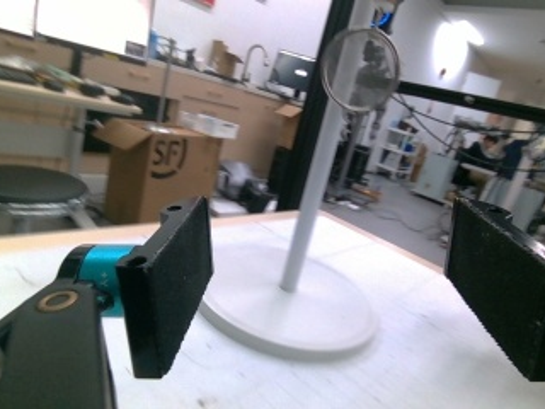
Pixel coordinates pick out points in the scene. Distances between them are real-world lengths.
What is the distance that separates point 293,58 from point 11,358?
387.7cm

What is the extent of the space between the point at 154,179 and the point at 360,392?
1.65 m

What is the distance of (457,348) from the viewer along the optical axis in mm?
404

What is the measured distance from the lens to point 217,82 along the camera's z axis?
114.71 inches

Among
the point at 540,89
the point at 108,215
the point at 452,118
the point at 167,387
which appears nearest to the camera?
the point at 167,387

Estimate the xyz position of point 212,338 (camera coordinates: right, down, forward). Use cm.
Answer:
(-5.2, 11.5, 32.2)

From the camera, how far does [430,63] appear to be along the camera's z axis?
16.612 ft

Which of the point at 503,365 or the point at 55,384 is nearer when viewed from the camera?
the point at 55,384

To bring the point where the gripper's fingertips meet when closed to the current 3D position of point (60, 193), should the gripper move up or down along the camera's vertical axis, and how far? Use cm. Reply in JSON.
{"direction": "up", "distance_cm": 3.8}

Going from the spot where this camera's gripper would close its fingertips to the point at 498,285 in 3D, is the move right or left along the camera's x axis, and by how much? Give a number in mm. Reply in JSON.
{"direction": "right", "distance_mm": 33}

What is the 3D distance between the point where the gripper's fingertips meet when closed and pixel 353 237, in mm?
593

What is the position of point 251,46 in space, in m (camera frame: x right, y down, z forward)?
(-0.202, -1.519, 3.574)

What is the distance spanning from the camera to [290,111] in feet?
10.38

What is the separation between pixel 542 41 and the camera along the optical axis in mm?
4667

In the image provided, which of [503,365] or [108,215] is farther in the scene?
[108,215]

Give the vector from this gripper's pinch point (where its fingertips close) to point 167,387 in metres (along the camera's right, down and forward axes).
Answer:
(-0.089, 0.120, 0.148)

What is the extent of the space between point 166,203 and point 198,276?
1.90 meters

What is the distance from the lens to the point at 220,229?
1.822 feet

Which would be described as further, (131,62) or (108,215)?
(108,215)

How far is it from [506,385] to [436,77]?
5544 millimetres

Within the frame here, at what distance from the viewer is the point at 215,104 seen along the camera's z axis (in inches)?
116.89

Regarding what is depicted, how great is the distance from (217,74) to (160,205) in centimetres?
159.1

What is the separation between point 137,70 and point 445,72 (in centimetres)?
435.6

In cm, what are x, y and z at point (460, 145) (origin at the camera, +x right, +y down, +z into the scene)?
(224.1, -70.1, 426.3)

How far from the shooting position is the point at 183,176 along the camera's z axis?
194.5cm

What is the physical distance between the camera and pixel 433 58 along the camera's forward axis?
5.08 metres

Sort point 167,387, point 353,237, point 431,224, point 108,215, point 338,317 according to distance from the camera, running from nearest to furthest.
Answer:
point 167,387, point 338,317, point 353,237, point 108,215, point 431,224
